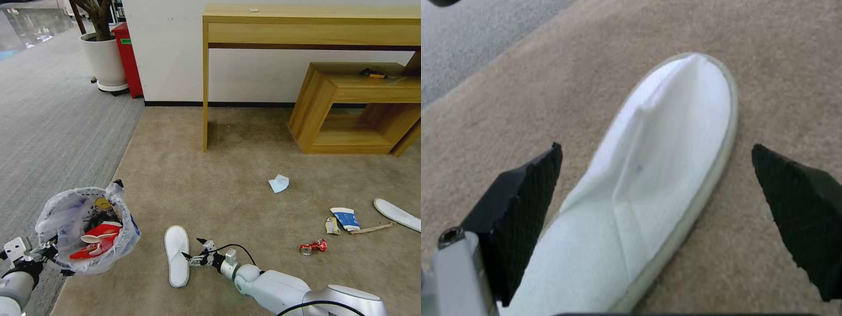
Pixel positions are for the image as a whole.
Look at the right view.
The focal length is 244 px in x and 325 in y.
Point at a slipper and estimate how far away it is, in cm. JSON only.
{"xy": [678, 141], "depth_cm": 17.2}
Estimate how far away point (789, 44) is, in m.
0.245
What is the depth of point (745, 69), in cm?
24.3
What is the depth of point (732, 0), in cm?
33.3
